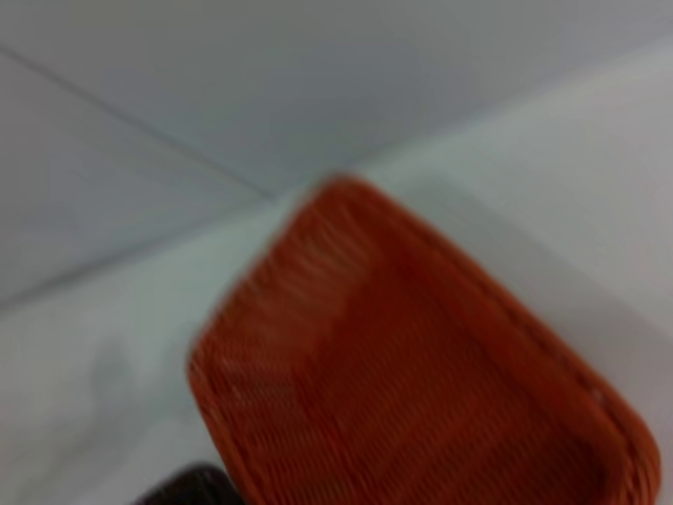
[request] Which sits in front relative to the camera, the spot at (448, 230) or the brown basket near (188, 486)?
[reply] The brown basket near (188, 486).
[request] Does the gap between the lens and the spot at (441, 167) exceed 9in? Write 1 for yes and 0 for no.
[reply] 1
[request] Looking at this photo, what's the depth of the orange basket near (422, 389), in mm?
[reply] Approx. 421mm.
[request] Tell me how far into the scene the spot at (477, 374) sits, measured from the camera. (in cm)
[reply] Approx. 40.1cm.
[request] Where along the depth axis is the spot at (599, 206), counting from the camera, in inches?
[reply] Approx. 16.0in.
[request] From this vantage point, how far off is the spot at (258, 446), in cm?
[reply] Approx. 41.5cm.
